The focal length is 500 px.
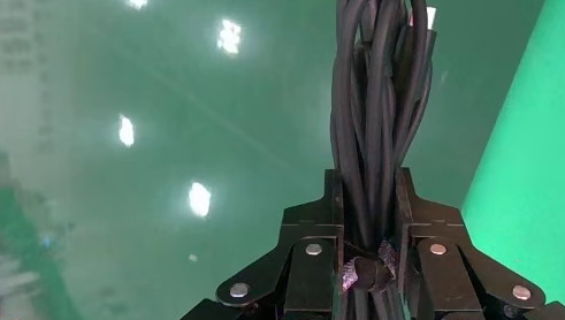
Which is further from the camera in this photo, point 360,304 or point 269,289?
point 360,304

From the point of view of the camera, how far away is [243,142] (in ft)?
2.068

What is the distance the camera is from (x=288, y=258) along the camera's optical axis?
0.123 metres

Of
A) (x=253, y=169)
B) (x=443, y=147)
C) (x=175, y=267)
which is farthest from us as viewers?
(x=175, y=267)

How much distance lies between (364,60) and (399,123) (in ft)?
0.072

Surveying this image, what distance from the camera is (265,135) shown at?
59.7 cm

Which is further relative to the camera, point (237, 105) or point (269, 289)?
point (237, 105)

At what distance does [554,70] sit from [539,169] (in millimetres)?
75

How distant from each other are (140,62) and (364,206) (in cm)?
68.4

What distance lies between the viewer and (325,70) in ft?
1.680

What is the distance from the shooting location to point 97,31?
2.828 feet

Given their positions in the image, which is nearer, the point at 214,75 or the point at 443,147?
the point at 443,147

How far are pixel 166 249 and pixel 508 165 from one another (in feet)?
1.908

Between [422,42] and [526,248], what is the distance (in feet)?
0.980

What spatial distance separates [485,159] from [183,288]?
55.1 centimetres

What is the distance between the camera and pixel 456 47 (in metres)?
0.403

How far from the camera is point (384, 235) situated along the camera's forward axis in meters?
0.151

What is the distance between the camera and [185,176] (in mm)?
739

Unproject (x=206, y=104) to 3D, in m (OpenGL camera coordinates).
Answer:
(-0.097, 0.072, -0.673)

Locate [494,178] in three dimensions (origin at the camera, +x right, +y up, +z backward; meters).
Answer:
(0.174, -0.015, -0.394)

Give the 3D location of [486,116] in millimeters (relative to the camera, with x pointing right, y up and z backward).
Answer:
(166, 35, -392)

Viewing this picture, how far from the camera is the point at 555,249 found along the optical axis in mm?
364

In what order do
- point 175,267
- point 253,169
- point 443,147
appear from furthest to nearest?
point 175,267 → point 253,169 → point 443,147
